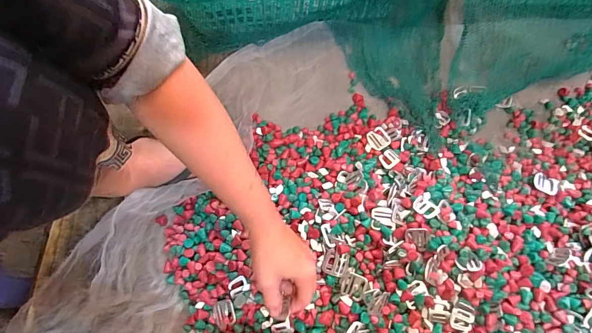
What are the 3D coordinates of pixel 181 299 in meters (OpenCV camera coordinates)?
(-0.165, 0.192, 0.502)

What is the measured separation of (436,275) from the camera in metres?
0.455

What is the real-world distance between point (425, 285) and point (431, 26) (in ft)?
1.438

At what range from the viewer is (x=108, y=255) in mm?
461

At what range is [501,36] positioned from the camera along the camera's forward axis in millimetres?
567

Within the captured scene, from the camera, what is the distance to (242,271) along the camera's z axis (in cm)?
48.8

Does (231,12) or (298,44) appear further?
(298,44)

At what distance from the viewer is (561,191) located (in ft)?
1.720

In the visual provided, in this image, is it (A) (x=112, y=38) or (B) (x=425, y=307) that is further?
(B) (x=425, y=307)

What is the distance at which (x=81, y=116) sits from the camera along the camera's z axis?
0.248 metres

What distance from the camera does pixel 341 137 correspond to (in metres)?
0.559

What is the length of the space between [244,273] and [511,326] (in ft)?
1.167

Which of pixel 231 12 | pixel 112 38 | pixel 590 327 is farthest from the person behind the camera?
pixel 231 12

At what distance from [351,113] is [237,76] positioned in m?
0.192

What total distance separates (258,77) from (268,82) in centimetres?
1.8

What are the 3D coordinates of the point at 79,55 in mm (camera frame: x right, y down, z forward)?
(-148, -76, 238)

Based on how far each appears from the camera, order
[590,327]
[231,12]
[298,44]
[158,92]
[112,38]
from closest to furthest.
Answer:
[112,38] < [158,92] < [590,327] < [231,12] < [298,44]

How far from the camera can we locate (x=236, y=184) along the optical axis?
35.7 cm

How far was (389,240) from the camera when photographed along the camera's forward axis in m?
0.474

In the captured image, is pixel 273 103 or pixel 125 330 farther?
pixel 273 103

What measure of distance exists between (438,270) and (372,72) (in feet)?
1.100

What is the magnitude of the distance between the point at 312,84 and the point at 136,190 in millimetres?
317

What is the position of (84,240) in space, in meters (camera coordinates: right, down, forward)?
(-0.295, 0.104, 0.486)
